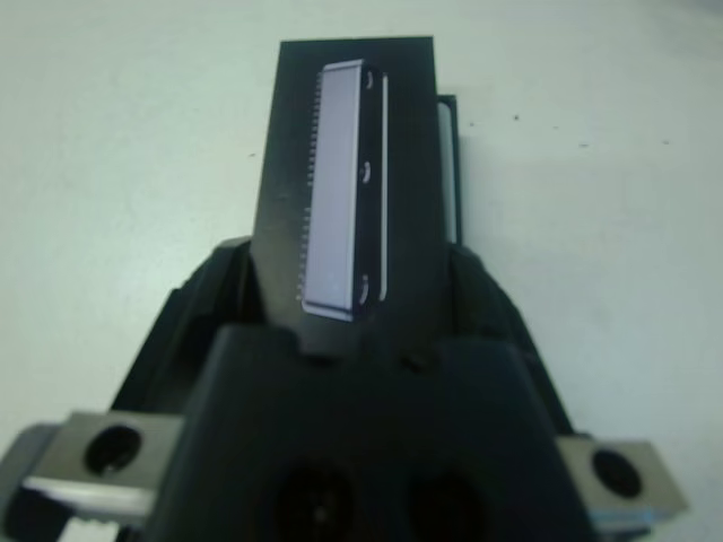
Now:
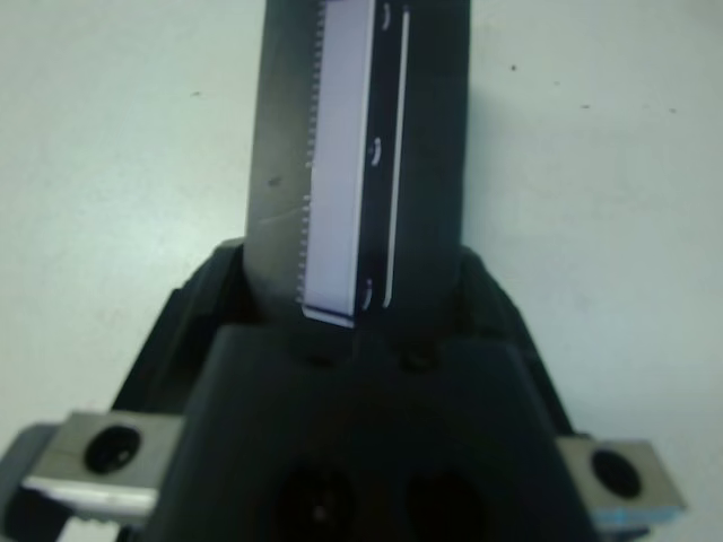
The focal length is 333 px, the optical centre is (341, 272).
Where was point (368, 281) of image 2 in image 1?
[364, 277]
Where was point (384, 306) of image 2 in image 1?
[380, 299]
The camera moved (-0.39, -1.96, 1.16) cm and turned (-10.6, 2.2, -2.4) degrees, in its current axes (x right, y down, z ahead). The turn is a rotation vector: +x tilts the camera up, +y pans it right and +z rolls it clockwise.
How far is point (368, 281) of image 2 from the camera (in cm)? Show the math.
In image 1: (364, 277)
Lens distortion: small
With the camera's turn undone = (364, 277) rotated by (10.6, -2.2, 2.4) degrees = (352, 216)
Disparity in y = 216 - 281 = -65 px
Pixels from centre = 216 - 272 = -56 px
Depth = (focal length · move down - pixels from centre · move ahead) / disparity = (333 · (-1.96) - (-56) · 1.16) / (-65) = (-652.68 - (-64.96)) / (-65) = -587.72 / (-65) = 9.0 cm
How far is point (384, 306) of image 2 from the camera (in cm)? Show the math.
In image 1: (380, 299)
Lens distortion: small
With the camera's turn undone = (380, 299) rotated by (10.6, -2.2, 2.4) degrees = (367, 239)
Disparity in y = 239 - 306 = -67 px
Pixels from centre = 239 - 272 = -33 px
Depth = (focal length · move down - pixels from centre · move ahead) / disparity = (333 · (-1.96) - (-33) · 1.16) / (-67) = (-652.68 - (-38.28)) / (-67) = -614.4 / (-67) = 9.2 cm
